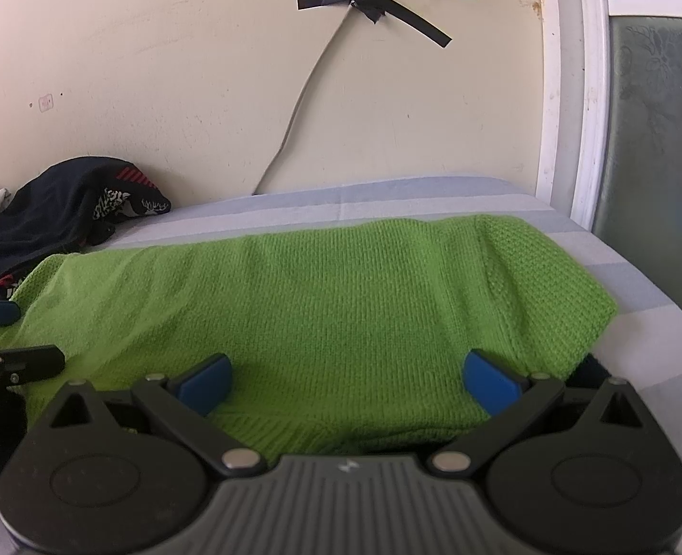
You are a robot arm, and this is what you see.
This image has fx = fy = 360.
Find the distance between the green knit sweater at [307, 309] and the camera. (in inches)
~6.0in

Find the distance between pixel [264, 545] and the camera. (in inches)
~1.5in

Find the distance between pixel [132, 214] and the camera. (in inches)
~17.0in

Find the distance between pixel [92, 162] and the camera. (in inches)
~14.5in

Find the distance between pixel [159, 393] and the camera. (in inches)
~3.1in

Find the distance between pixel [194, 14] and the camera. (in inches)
~13.4in

